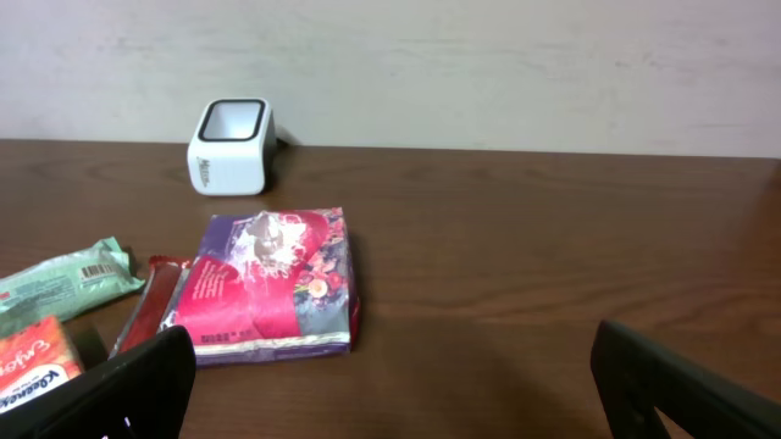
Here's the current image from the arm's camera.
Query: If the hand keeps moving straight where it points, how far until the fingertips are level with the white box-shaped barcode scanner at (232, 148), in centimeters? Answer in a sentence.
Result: The approach depth from the fingertips to the white box-shaped barcode scanner at (232, 148) is about 36.8 centimeters.
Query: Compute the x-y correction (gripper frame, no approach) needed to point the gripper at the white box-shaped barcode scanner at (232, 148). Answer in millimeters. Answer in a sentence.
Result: To center the white box-shaped barcode scanner at (232, 148) on the tool axis, the gripper moves 178 millimeters left and 43 millimeters down.
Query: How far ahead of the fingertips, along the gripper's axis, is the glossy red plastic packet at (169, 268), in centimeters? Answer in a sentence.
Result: The axial distance from the jaws to the glossy red plastic packet at (169, 268) is 21.0 centimeters.
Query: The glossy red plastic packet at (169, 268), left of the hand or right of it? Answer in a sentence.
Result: To grasp the glossy red plastic packet at (169, 268), the jaws have to slide left.
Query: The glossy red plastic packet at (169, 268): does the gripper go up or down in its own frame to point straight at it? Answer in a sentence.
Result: For pointing at the glossy red plastic packet at (169, 268), the required vertical shift in gripper coordinates is down.
